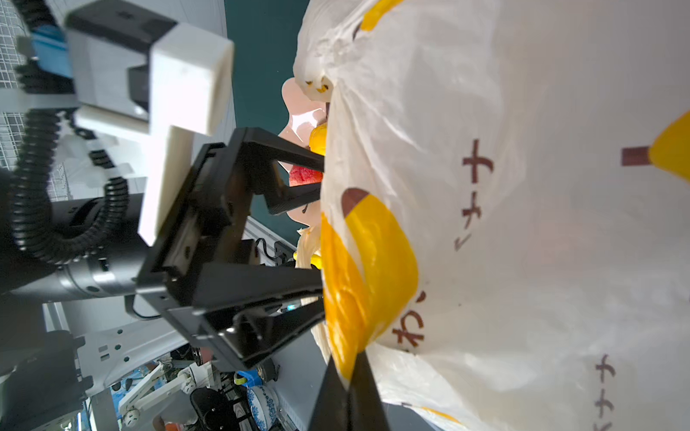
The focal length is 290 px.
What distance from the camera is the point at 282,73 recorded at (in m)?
0.52

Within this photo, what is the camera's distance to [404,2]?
0.237 ft

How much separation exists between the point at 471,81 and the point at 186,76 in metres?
0.09

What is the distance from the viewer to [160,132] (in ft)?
0.36

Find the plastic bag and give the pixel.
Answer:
(548,238)

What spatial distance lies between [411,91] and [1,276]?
21.9cm

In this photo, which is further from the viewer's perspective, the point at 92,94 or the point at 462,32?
the point at 92,94

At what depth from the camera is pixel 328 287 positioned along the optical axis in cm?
8.3

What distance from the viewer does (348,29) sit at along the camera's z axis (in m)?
0.08

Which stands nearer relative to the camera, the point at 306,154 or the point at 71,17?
the point at 71,17

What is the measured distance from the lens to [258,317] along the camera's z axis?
0.17m

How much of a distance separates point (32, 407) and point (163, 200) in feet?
1.15

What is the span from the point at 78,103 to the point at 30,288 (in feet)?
0.45

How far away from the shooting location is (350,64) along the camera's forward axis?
0.08m

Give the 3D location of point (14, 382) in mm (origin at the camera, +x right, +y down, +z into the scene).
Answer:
(-340, 160, 310)

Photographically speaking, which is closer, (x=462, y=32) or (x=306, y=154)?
(x=462, y=32)

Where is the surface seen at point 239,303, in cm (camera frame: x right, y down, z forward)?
(-5.3, 4.1, 14.8)

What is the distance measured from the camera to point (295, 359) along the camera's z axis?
2.347ft
